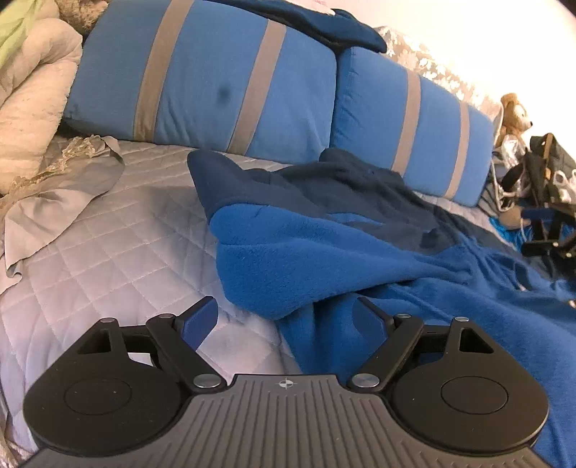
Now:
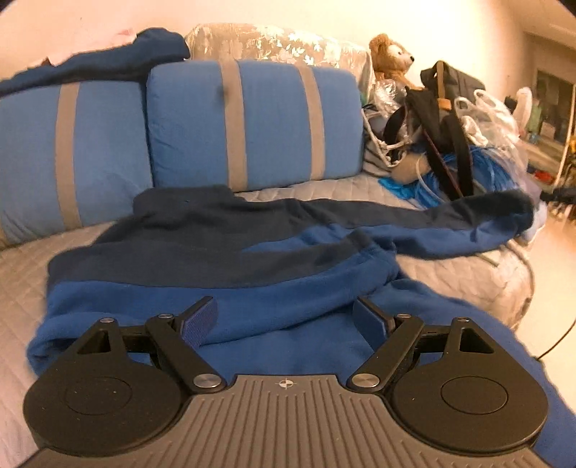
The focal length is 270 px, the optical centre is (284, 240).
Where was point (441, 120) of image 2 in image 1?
[544, 185]
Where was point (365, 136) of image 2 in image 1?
[488, 178]
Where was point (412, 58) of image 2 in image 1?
[531, 123]
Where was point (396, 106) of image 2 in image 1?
[516, 161]
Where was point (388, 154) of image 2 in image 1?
[502, 199]
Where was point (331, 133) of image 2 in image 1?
[468, 164]
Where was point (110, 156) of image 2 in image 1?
[303, 103]
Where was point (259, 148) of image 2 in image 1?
[419, 154]
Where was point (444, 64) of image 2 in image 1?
[553, 137]
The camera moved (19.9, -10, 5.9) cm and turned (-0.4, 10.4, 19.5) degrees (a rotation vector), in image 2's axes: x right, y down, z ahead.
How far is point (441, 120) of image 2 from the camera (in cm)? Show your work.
Match in image 1: (544, 185)
Lens distortion: too large to triangulate
Depth ≈ 69.4 cm
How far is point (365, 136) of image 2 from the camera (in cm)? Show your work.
Match in image 1: (488, 178)
Lens distortion: too large to triangulate
Depth ≈ 74.0 cm
